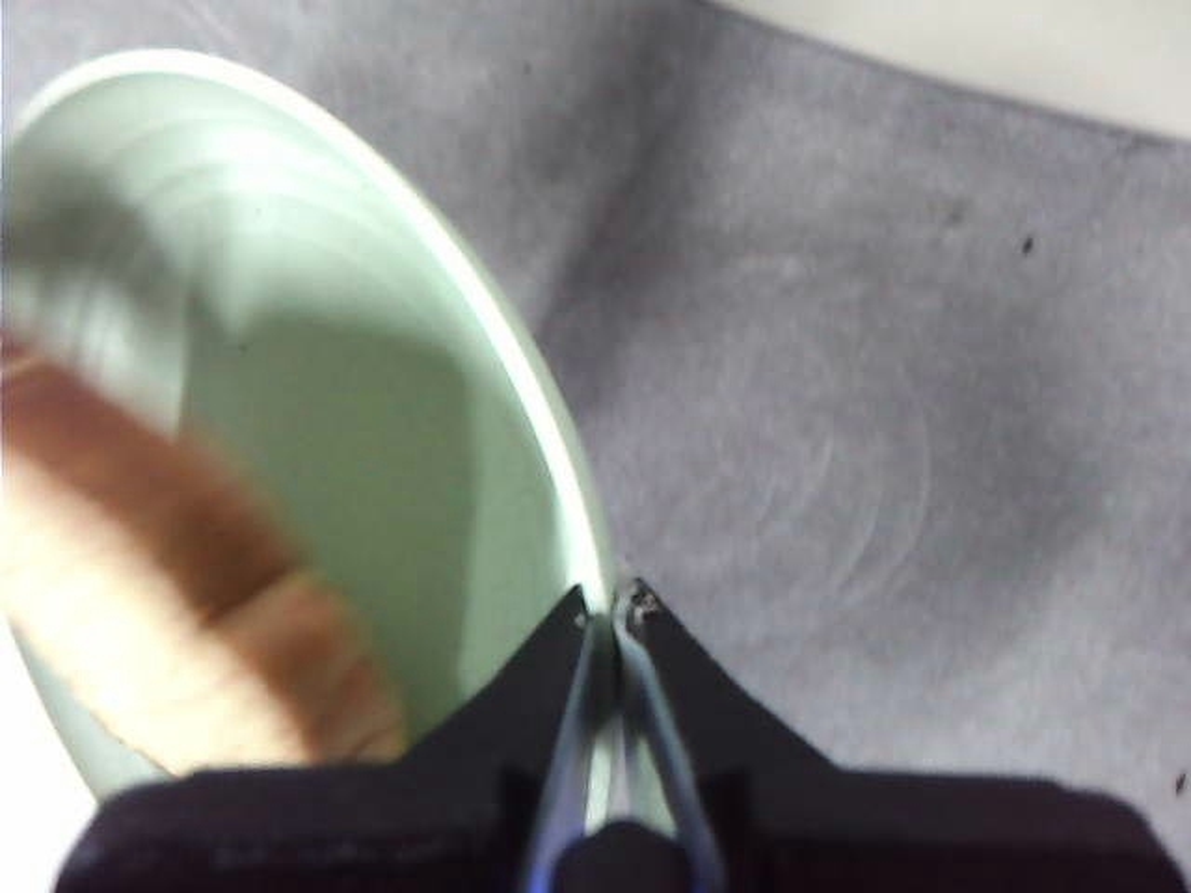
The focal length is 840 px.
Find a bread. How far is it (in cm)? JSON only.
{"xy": [170, 616], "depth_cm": 16.3}
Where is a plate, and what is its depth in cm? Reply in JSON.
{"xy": [356, 428], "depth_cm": 18.4}
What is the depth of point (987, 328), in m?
0.273
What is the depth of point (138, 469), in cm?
17.3
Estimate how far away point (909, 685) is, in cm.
26.6
